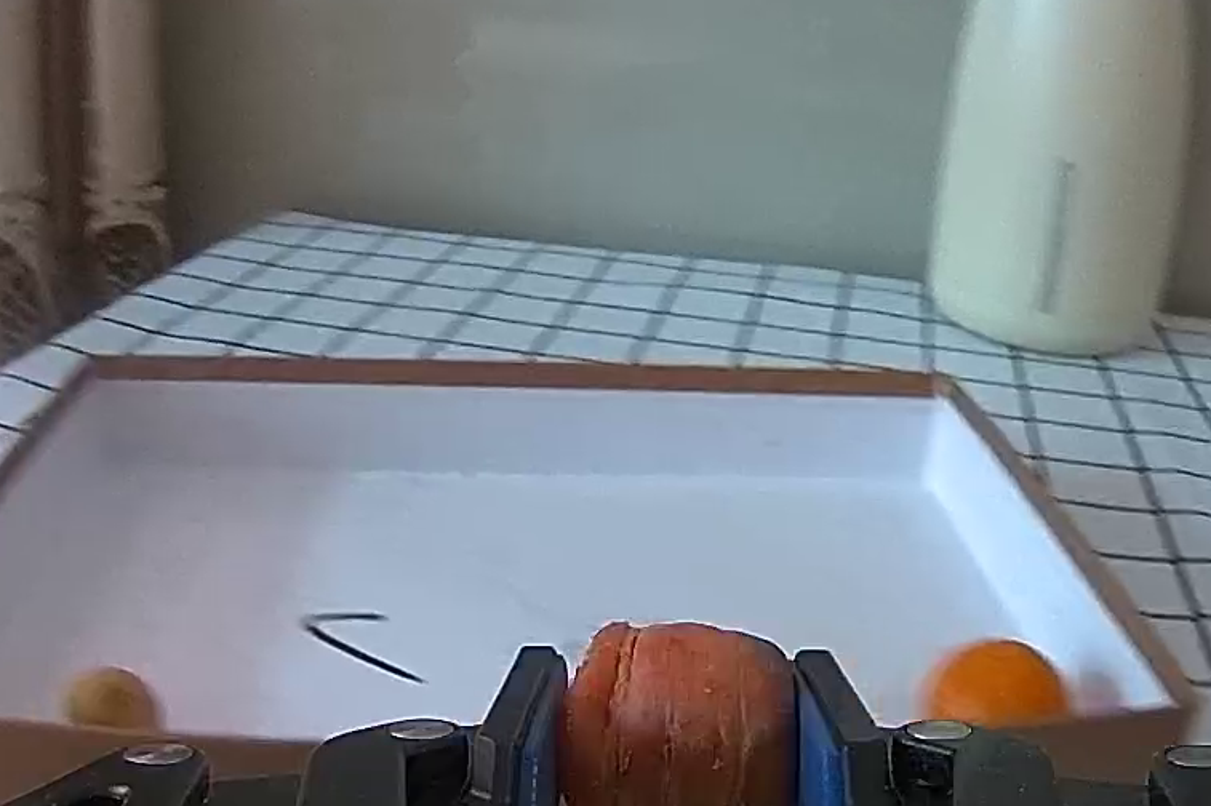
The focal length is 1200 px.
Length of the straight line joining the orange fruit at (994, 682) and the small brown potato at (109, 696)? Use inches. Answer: approximately 8.8 inches
